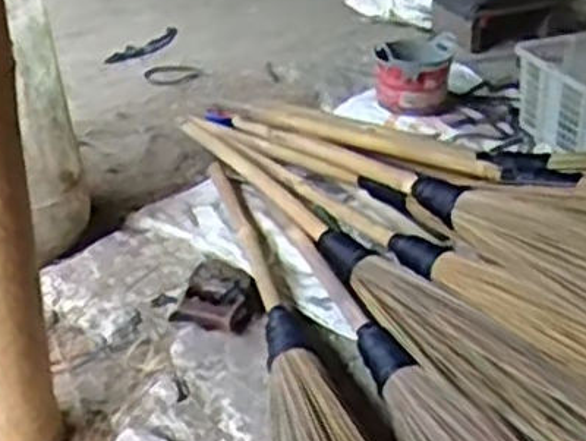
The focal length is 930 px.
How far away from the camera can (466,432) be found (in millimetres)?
939

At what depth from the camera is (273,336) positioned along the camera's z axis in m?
1.132

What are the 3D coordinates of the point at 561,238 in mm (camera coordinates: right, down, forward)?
(314, 21, 1072)

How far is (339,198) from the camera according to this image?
140.9 centimetres

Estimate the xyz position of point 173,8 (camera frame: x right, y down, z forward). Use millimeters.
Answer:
(-290, -519, 2290)

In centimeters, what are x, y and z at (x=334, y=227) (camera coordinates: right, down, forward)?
(5.9, 1.0, 131.7)

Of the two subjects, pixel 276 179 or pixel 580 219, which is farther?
pixel 276 179

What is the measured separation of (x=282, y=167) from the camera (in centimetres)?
144.8

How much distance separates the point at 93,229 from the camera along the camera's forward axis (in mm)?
1474

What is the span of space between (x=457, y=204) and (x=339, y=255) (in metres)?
0.182

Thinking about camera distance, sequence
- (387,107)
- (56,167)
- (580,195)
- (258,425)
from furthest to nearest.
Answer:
(387,107) → (56,167) → (580,195) → (258,425)

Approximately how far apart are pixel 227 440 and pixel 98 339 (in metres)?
0.264

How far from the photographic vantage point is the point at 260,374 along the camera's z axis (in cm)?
111.9

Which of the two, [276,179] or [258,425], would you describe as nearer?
[258,425]

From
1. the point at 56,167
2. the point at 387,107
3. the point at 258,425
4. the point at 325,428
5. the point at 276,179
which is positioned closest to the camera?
the point at 325,428

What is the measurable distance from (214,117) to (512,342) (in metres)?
0.786

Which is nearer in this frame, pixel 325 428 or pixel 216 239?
pixel 325 428

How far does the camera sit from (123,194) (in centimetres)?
149.8

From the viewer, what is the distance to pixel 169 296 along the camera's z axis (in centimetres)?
125.3

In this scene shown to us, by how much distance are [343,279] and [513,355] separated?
0.288m

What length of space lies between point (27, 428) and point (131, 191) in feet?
1.761

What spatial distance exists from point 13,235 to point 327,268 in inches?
17.34

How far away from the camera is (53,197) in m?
1.309
